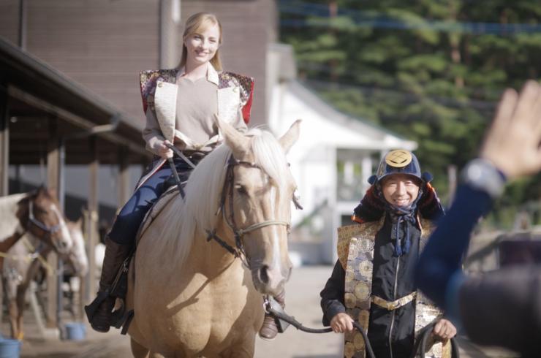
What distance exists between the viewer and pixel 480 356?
955cm

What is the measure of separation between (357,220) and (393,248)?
0.32 metres

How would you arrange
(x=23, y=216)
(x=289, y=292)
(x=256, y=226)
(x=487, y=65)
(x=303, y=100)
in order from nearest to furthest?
(x=256, y=226)
(x=23, y=216)
(x=289, y=292)
(x=303, y=100)
(x=487, y=65)

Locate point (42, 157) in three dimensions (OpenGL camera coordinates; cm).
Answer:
(-464, 44, -1741)

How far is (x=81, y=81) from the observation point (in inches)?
865

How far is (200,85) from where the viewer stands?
5.27 metres

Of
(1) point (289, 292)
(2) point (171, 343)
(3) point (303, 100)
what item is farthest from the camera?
(3) point (303, 100)

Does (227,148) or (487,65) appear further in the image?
(487,65)

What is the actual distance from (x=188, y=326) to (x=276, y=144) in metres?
1.15

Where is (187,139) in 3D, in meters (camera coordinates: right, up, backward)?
(-0.50, 0.24, -5.18)

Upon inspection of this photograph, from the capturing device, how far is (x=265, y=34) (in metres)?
23.9

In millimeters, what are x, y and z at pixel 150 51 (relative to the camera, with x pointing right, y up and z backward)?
(-3056, 3242, -21703)

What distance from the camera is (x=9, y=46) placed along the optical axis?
875 centimetres

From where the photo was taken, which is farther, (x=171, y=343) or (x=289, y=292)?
(x=289, y=292)

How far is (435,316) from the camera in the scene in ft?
13.9

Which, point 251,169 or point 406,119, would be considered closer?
point 251,169

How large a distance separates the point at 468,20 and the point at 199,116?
56284 mm

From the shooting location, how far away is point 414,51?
57469 millimetres

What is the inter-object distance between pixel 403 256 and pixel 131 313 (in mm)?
1773

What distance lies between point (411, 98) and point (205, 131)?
166ft

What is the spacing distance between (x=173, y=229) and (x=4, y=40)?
4.71 meters

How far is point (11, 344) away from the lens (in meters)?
7.00

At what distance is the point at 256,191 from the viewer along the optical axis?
4066mm
